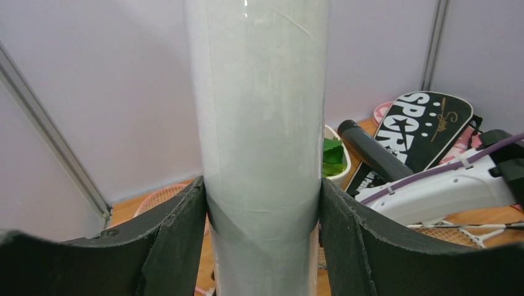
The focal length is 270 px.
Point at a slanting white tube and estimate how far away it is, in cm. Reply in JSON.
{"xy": [259, 38], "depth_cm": 9.4}
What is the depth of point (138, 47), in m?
0.64
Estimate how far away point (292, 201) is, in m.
0.12
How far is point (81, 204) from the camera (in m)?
0.70
